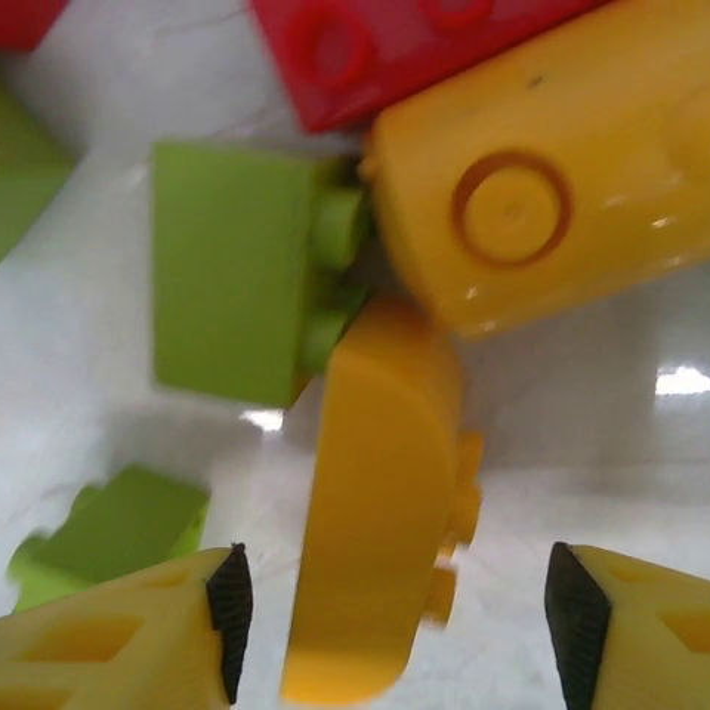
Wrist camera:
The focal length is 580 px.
Looking from the camera, where would a wedge on the green brick at (258, 232) stop it from drifting sideways into the curved yellow-orange plastic brick at (650, 139), right or left?
right
From the camera's view, a person staring at the green brick at (258, 232) hears 'look at the curved yellow-orange plastic brick at (650, 139)'. Which way do they turn, right or left?
right
